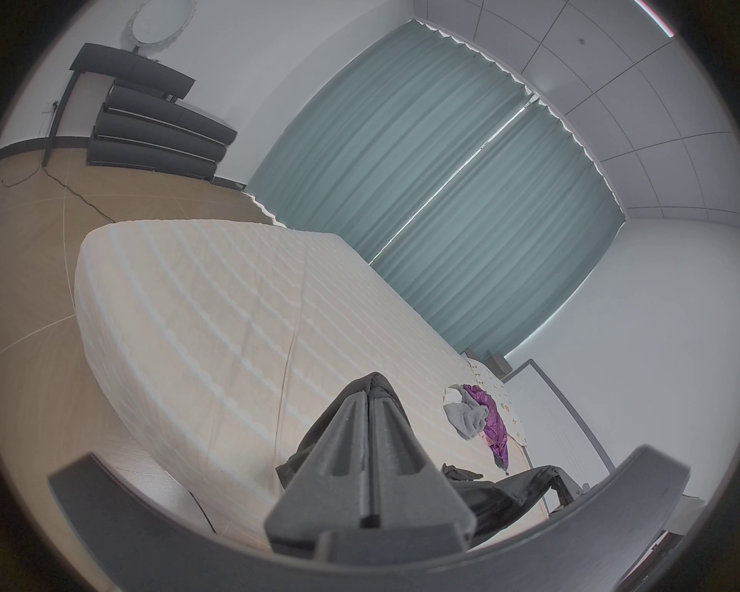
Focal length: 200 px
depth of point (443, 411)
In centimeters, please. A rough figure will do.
67cm.
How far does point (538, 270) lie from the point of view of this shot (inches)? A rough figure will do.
61in.
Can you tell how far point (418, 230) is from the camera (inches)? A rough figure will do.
66in.
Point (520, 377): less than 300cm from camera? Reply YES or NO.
YES.
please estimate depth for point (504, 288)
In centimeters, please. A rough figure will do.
166cm.
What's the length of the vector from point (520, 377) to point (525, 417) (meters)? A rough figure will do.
0.41m.
